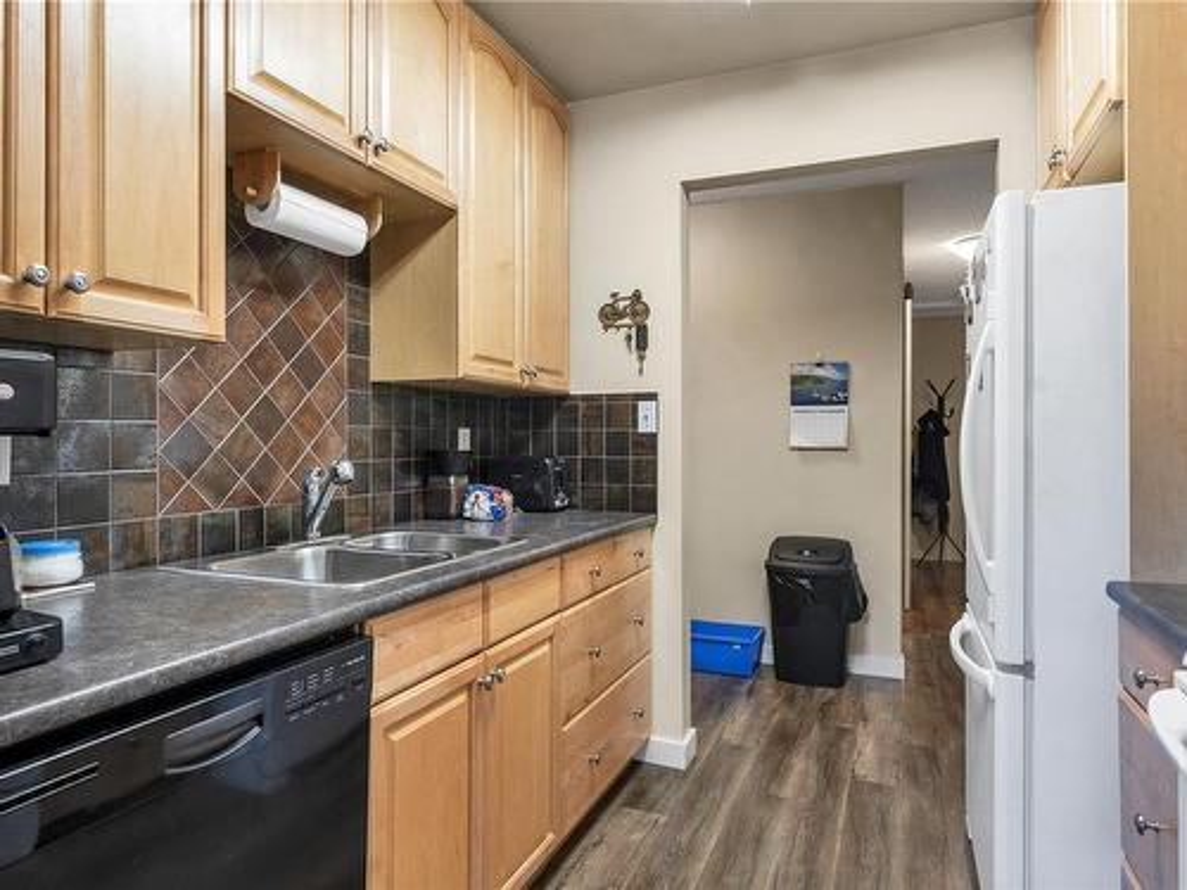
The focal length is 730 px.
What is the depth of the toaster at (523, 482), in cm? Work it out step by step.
Opposite edges: (484, 478), (568, 478)
True size: about 29.3 cm
Apparent size = 568 - 484 = 84 px
Distance from the camera = focal length * true size / apparent size = 730 * 29.3 / 84 = 254.6 cm
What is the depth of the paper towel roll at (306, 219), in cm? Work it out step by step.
Opposite edges: (245, 204), (367, 245)
True size: about 29.0 cm
Apparent size = sqrt((367 - 245)^2 + (245 - 204)^2) = 129 px
Distance from the camera = focal length * true size / apparent size = 730 * 29.0 / 129 = 164.1 cm
